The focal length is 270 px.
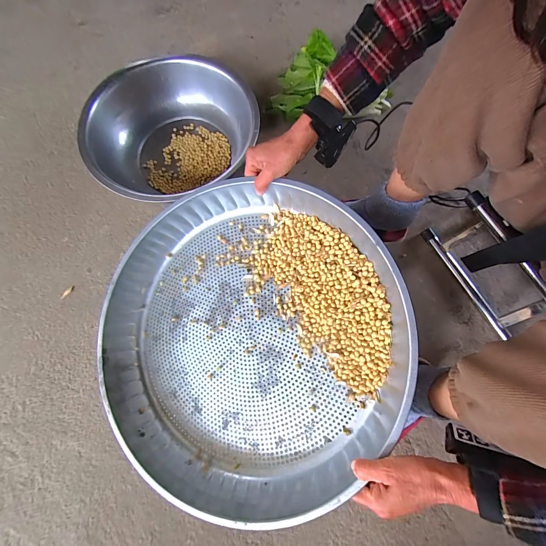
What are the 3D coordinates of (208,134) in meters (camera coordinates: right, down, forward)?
(-0.156, -0.336, 0.657)

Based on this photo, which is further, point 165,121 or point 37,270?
point 165,121

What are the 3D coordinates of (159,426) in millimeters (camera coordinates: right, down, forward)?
(-194, 264, 465)

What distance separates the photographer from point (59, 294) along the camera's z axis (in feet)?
1.82

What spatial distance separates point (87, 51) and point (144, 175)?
1.408 ft

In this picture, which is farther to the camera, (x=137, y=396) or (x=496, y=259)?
(x=137, y=396)

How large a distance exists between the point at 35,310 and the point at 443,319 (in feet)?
2.71

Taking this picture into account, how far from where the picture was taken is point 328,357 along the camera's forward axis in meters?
0.42

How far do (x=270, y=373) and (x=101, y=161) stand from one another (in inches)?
20.45

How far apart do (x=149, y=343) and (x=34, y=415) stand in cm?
24.0

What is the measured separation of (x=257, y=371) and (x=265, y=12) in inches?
36.74

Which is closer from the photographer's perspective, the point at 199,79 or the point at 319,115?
the point at 319,115

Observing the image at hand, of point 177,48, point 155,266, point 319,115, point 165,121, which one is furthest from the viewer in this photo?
point 177,48

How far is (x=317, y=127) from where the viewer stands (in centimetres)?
37.4

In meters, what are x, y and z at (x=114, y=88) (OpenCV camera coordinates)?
(-0.340, -0.394, 0.579)

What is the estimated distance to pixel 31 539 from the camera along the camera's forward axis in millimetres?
442

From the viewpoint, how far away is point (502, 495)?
25.4 cm

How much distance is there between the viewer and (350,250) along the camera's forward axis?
1.395 feet

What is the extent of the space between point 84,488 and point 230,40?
1058 mm

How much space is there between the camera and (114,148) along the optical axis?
22.97 inches

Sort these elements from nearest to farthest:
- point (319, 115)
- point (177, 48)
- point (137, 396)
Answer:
point (319, 115)
point (137, 396)
point (177, 48)

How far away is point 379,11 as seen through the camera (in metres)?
0.31

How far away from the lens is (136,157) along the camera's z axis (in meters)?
0.63
